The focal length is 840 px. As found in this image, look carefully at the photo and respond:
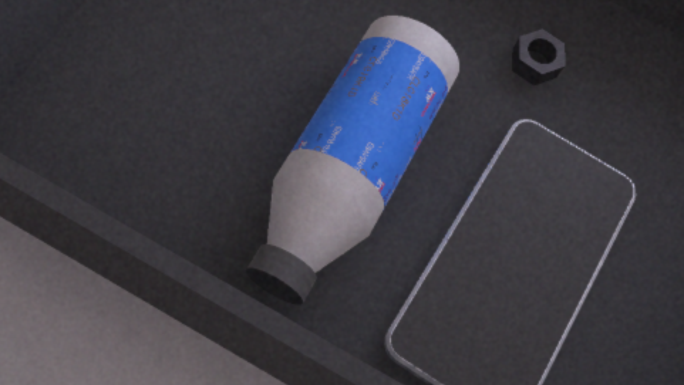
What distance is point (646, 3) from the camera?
1.624 ft

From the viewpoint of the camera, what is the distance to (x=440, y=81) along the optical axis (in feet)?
1.375

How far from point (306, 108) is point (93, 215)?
149 mm

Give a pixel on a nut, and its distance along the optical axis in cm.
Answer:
[545, 49], 48.0 cm

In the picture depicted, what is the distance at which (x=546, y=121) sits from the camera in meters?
0.469

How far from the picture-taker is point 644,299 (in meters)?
0.438

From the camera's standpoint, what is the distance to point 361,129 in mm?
392

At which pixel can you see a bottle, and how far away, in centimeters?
(353,152), 38.7 centimeters

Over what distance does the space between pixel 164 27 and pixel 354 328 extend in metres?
0.194

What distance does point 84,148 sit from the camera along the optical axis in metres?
0.426

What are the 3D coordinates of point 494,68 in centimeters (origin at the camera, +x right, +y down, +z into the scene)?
(8.6, -7.0, 47.8)

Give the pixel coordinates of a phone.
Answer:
(511, 274)

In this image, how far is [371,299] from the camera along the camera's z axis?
1.371 feet

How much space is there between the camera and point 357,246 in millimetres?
427

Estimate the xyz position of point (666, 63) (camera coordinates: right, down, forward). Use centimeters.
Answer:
(18.8, -7.5, 49.5)
